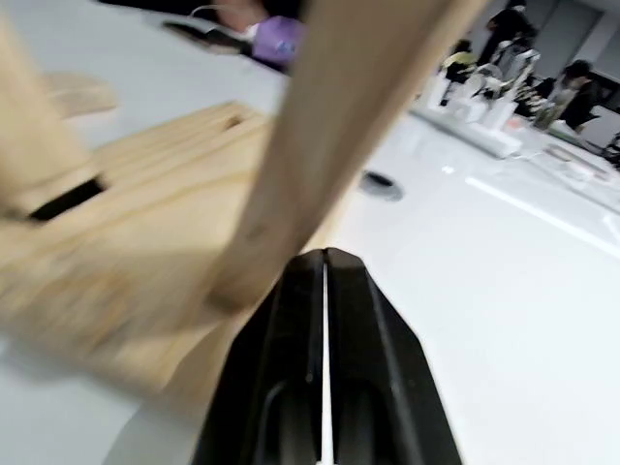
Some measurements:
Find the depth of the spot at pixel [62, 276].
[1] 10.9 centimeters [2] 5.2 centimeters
[1]
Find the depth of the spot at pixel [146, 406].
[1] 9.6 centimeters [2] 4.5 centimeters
[1]
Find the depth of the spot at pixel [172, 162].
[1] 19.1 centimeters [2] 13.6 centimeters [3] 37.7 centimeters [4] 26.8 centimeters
[1]
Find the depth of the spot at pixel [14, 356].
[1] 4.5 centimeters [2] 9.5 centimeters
[2]
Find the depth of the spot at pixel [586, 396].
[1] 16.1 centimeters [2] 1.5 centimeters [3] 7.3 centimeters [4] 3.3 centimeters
[1]
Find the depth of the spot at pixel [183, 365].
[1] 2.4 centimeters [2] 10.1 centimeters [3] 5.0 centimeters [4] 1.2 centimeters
[2]
